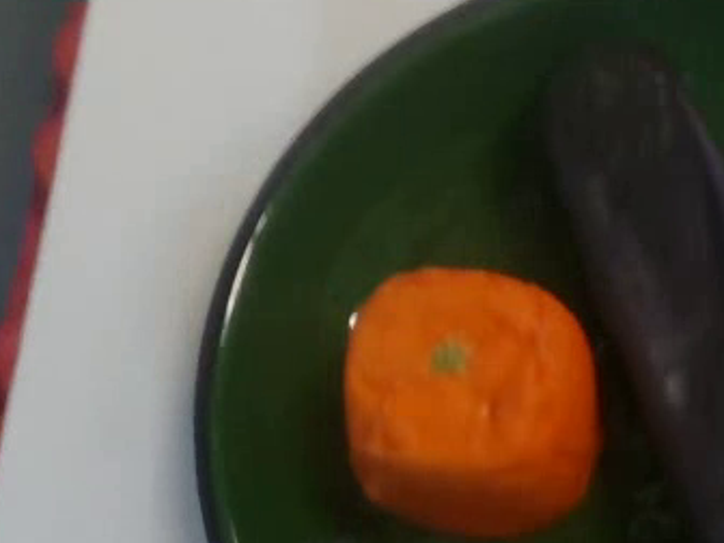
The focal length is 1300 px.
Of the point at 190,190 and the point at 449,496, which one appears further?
the point at 190,190

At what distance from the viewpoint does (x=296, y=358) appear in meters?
0.32

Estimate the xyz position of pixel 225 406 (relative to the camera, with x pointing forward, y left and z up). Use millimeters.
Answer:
(309, 33, -32)

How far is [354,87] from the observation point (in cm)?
33.2

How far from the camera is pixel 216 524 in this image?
300 mm

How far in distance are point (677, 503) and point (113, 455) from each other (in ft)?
0.47

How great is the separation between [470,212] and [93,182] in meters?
0.10

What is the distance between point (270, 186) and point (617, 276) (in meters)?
0.09

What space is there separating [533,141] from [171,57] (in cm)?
10.6

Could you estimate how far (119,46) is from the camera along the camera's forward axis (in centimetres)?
37.2

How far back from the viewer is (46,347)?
0.35m

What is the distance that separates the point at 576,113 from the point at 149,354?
12.5 cm

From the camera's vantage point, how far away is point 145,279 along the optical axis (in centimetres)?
34.8

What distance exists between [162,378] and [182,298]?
0.072 ft

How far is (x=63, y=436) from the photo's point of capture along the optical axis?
13.27 inches

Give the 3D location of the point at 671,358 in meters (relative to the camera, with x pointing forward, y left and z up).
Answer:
(0.281, -0.067, -0.019)

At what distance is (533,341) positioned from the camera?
0.28 meters

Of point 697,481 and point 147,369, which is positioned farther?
point 147,369

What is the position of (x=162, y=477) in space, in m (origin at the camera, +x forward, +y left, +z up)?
(0.328, 0.050, -0.052)

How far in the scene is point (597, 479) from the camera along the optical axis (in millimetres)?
307
